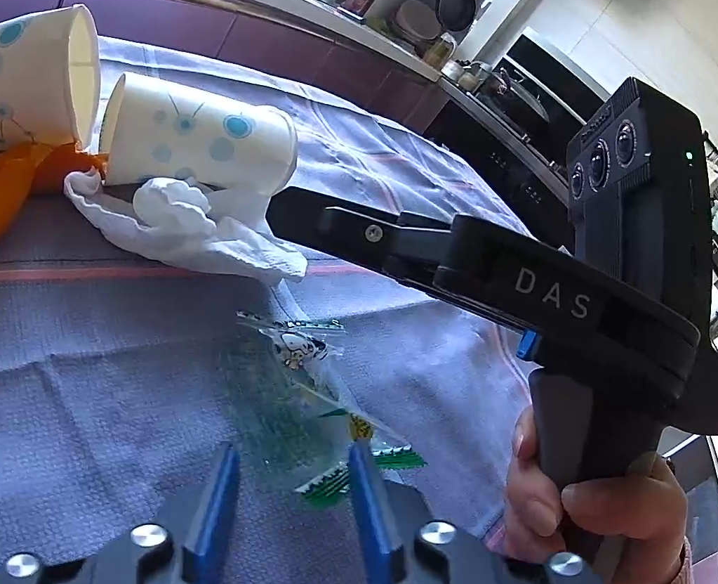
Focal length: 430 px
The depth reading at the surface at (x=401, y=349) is 0.22 metres.
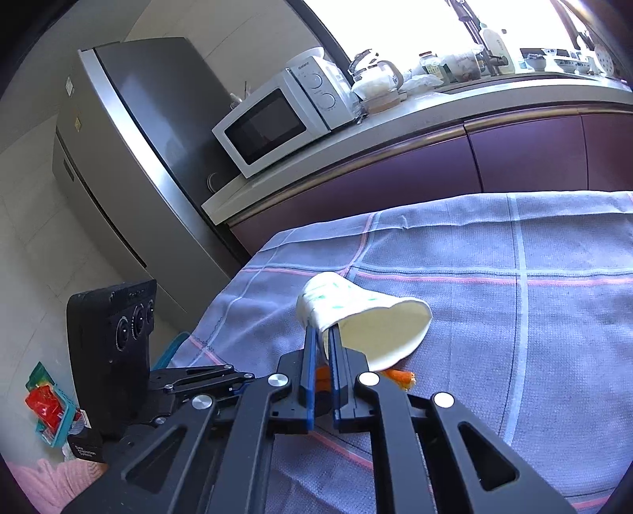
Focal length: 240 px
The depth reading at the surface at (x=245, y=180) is 0.86 metres.
